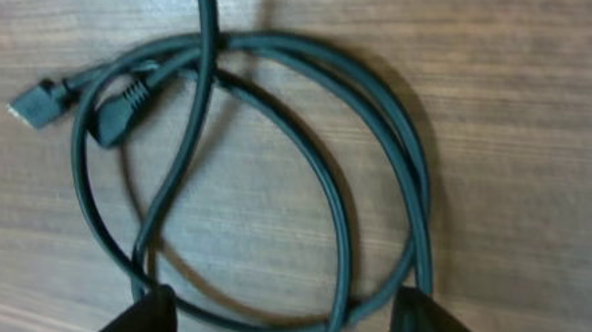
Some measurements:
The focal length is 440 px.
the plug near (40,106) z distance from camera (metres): 0.176
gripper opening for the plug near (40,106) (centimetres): 1.5
